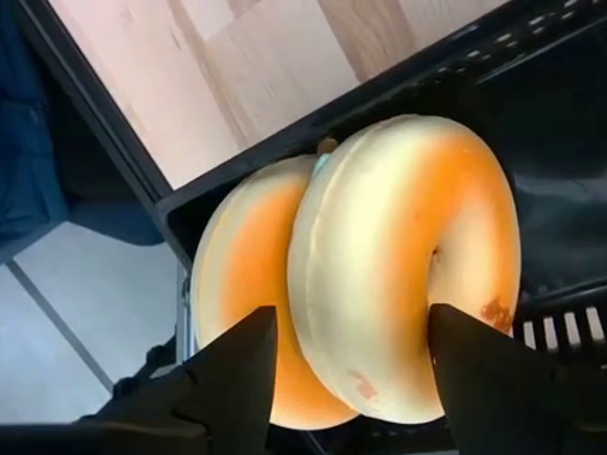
Tool frame: the black basket near (604, 213)'s up/down offset from the tool axis? (Unit: cm)
up by 1.6
What's the horizontal offset of the black basket near (604, 213) from the tool tip in this view? (Unit: cm)
right by 8.3
How should the jaws travel relative to themselves to get to the orange doughnut near (414, 270)? (Unit: cm)
right by 1.2; up by 1.4; forward by 0.4
What is the projected distance from the fingertips to the black basket near (604, 213) along the approach direction? (Unit: cm) Number only.
4.9
